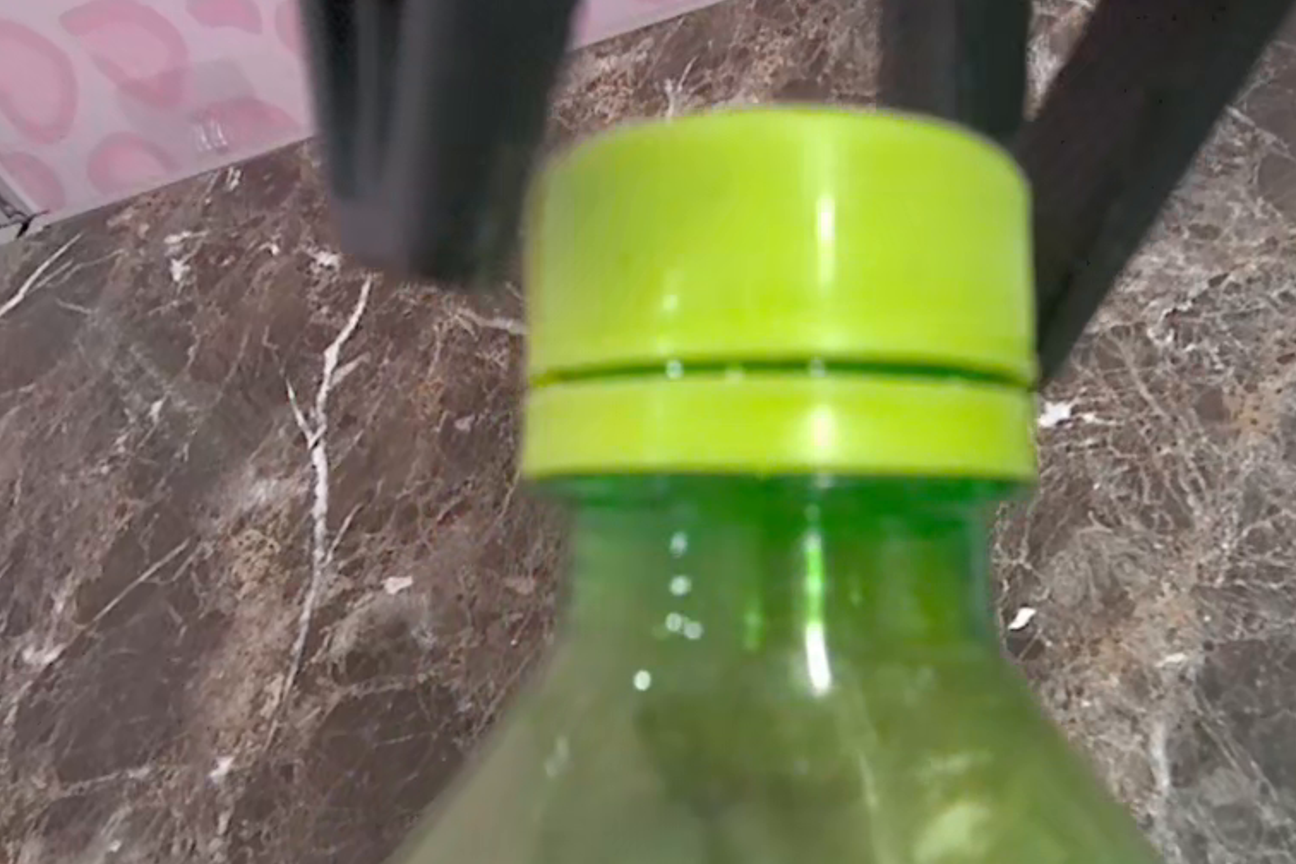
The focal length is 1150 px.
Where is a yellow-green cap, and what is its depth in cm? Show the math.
Pixel: (780, 316)
Edge pixels: (778, 471), (782, 109)
Span in the image = sqrt((782 - 778)^2 + (471 - 109)^2) = 362 px
Real span: about 1.7 cm
Depth = focal length * real span / span in the image = 1150 * 1.7 / 362 = 5.4 cm
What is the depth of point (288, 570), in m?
0.413
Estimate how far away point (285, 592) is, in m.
0.408
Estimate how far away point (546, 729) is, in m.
0.062
